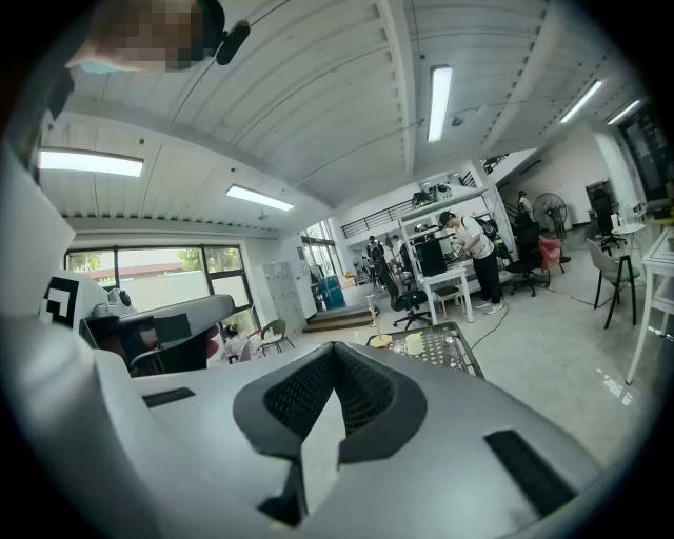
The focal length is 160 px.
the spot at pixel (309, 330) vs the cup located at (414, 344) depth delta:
9.2 ft
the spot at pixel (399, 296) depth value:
7.9 ft
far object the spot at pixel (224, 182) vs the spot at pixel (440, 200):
the spot at pixel (440, 200)
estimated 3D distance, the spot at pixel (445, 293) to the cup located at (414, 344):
6.2 ft
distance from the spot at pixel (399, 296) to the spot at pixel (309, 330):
7.3 ft
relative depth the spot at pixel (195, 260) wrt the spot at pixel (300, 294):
-4.7 ft
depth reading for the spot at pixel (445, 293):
7.0 ft
